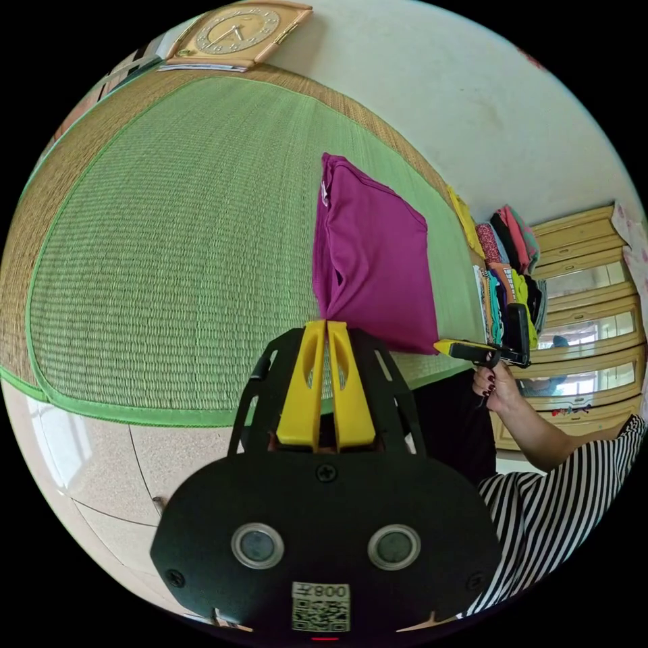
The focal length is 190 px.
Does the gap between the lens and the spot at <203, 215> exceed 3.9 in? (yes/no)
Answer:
yes
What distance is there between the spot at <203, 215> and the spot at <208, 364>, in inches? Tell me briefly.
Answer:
As the crow flies, the spot at <203, 215> to the spot at <208, 364> is 6.3 in.
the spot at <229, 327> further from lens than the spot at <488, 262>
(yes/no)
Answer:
no
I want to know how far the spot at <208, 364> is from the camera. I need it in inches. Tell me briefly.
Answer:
The depth of the spot at <208, 364> is 5.9 in.
